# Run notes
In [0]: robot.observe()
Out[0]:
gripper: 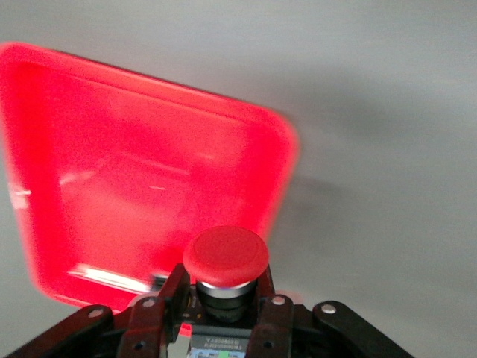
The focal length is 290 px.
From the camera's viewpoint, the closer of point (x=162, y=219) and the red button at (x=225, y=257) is the red button at (x=225, y=257).
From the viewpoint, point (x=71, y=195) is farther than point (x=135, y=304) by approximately 22.2 cm.
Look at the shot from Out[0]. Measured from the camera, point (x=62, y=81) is 26.9 cm away.
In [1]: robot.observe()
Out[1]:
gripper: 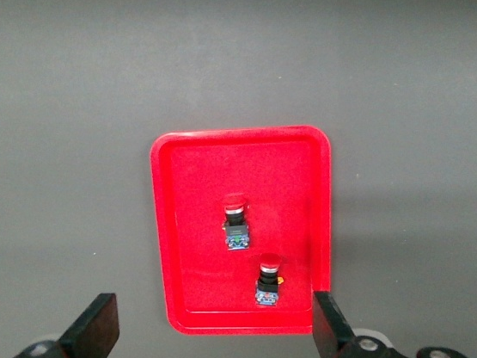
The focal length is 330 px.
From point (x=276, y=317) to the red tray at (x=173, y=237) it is 21.8 cm.
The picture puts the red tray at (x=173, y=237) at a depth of 54.4 cm.
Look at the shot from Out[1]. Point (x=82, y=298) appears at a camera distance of 58.0 cm.
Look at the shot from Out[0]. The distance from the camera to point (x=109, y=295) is 40.4 cm.
